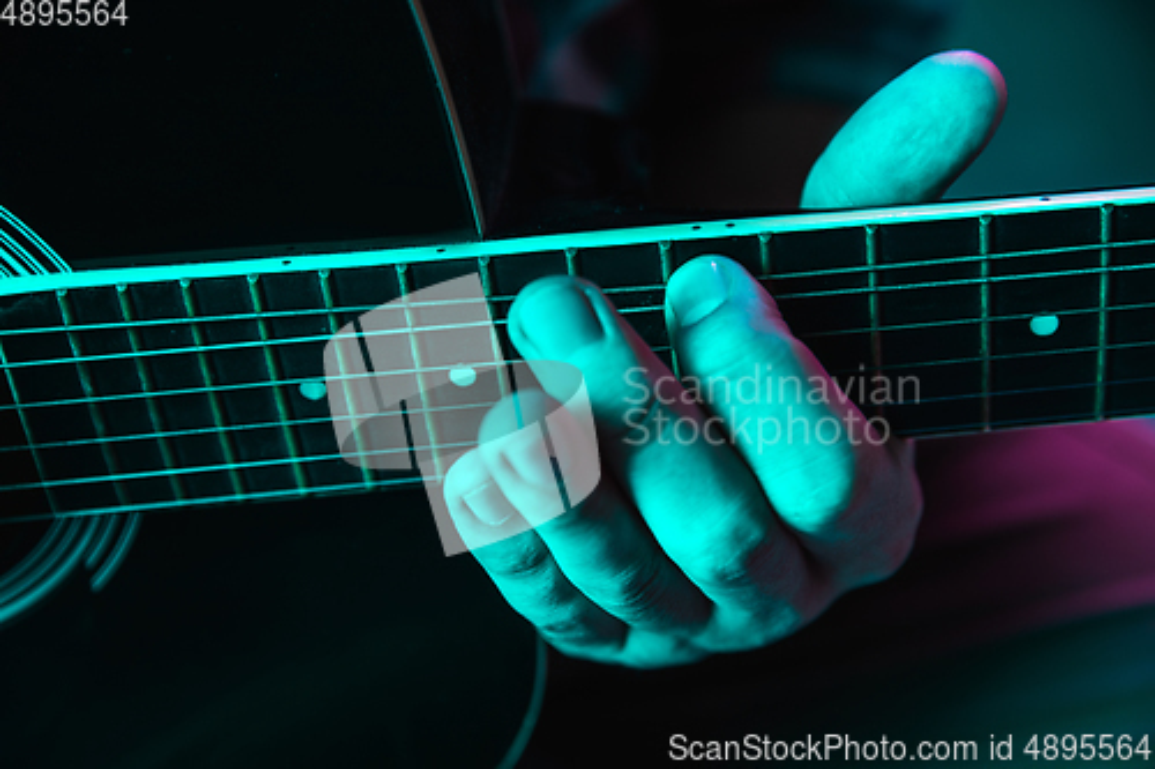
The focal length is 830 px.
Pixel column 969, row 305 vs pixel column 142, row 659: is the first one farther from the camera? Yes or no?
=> no
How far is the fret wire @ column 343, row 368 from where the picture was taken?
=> The depth is 21.1 cm.
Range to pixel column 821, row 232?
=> It's 20.1 cm away.
